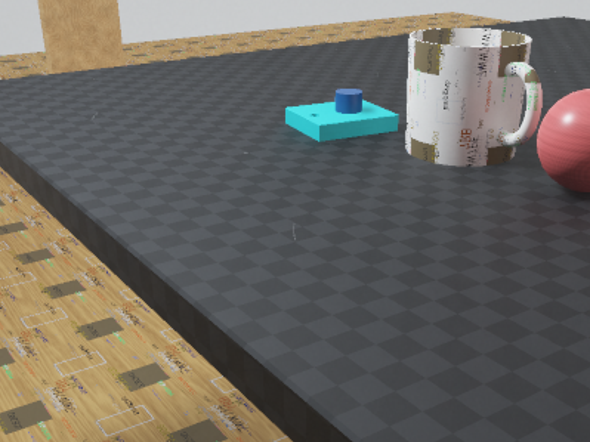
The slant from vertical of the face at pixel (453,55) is 1 deg.
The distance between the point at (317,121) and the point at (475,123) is 13.6 cm.
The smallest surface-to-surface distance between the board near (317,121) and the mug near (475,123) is 2.8 cm.
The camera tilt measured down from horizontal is 22 deg.
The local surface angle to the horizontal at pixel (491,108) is 88 deg.
